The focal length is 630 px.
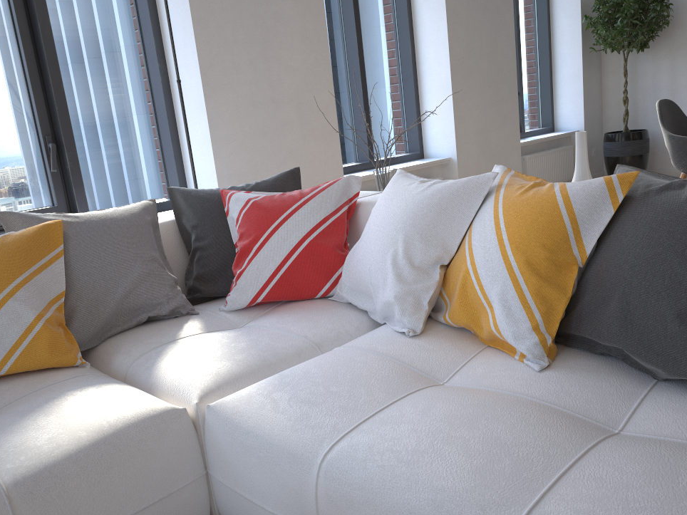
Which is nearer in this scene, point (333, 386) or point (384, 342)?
point (333, 386)

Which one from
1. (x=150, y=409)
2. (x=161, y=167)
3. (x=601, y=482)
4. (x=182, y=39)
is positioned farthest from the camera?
(x=161, y=167)

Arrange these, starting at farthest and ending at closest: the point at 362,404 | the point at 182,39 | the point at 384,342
1. the point at 182,39
2. the point at 384,342
3. the point at 362,404

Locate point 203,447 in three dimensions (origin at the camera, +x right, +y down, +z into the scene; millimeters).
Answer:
(-339, 461, 1533)

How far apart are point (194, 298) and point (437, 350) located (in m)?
1.07

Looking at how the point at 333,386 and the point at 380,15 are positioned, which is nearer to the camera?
the point at 333,386

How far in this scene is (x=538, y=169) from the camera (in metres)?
6.19

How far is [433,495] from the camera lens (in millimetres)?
1047

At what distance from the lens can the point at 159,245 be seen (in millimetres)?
2298

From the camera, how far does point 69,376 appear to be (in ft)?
5.66

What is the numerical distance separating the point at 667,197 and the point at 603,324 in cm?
31

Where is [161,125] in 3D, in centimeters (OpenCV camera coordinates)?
(-110, -80, 382)

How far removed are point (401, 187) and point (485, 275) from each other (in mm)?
492

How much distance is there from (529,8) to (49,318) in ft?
20.4

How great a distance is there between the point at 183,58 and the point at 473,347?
2691mm

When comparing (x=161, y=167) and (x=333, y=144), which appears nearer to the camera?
(x=161, y=167)

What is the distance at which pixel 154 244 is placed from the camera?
7.23ft

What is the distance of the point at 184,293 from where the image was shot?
7.88 feet

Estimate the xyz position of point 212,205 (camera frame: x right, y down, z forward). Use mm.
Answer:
(-493, -196, 2389)

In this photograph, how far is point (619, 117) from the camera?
6857mm

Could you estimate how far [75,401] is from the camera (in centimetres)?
153

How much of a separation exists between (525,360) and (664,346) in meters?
0.30

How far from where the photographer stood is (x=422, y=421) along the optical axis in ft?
4.09
